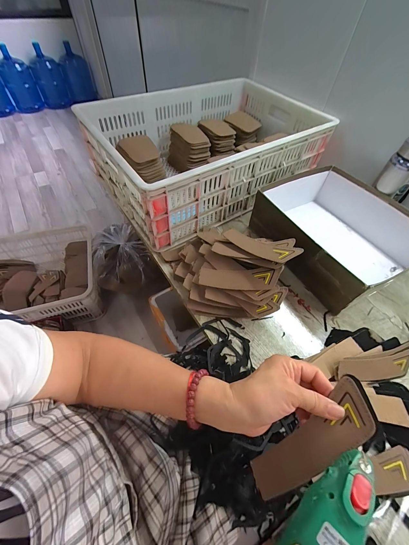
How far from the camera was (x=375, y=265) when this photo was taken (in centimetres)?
57.0

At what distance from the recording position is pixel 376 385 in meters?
0.39

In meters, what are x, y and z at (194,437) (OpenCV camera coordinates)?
(-0.015, 0.254, 0.349)

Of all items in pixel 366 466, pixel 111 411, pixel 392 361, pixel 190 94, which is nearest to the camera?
pixel 366 466

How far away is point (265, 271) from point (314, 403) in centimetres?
23.4

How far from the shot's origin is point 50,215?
154.9 cm

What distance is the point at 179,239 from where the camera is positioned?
1.919 feet

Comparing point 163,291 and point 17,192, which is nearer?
point 163,291

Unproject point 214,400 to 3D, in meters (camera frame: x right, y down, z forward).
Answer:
(0.011, 0.134, 0.236)

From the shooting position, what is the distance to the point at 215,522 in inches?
12.06

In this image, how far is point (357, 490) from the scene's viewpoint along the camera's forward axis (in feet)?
0.59

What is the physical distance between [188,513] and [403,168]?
77.5 centimetres

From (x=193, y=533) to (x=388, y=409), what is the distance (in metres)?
0.34

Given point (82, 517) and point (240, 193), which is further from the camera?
point (240, 193)

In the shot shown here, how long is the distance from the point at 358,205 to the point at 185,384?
0.64 m

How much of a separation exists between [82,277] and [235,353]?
91.4cm

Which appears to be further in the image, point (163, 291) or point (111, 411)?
point (163, 291)

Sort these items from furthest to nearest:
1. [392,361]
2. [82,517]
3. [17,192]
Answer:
[17,192] → [392,361] → [82,517]

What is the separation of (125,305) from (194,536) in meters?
0.88

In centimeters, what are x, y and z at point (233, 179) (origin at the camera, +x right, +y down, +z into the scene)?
(6.9, -22.3, 54.4)

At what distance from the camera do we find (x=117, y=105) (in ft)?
2.12

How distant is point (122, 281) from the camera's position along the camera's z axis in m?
0.94

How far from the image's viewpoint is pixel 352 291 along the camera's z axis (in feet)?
1.36
